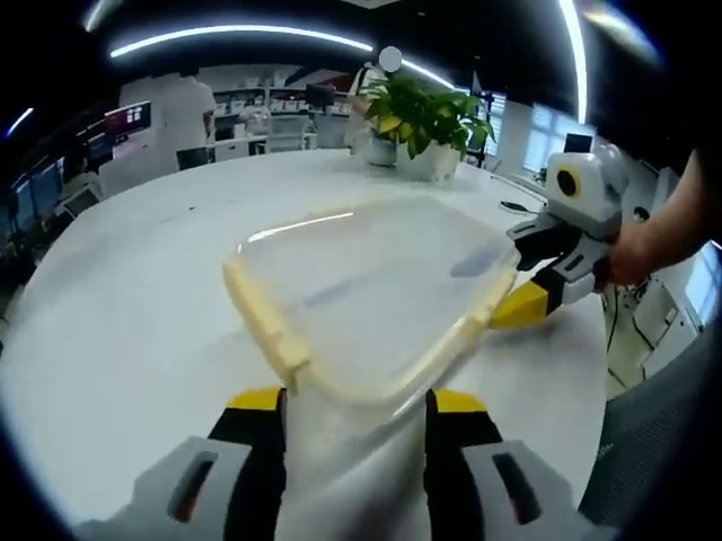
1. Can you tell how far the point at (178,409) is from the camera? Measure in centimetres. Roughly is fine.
roughly 9 centimetres
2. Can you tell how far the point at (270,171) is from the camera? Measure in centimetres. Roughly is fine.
roughly 56 centimetres
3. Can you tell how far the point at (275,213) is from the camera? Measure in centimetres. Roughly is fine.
roughly 32 centimetres
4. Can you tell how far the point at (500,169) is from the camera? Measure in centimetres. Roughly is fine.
roughly 413 centimetres
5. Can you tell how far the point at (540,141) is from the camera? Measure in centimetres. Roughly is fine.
roughly 321 centimetres
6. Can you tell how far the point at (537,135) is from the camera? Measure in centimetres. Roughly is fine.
roughly 321 centimetres
